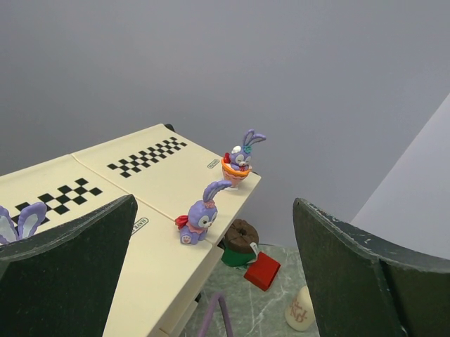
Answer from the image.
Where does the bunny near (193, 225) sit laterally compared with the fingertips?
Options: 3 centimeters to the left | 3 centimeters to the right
3 centimeters to the left
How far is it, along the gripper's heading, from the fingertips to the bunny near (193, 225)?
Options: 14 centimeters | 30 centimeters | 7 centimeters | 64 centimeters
7 centimeters
